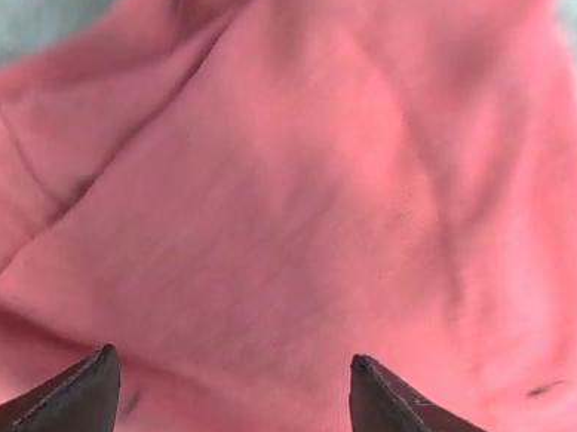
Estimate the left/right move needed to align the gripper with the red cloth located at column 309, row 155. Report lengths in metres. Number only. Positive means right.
0.021
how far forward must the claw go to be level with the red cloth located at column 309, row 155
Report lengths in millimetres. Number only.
57
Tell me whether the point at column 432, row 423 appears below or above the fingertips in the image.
below
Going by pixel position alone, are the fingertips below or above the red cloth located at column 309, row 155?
below
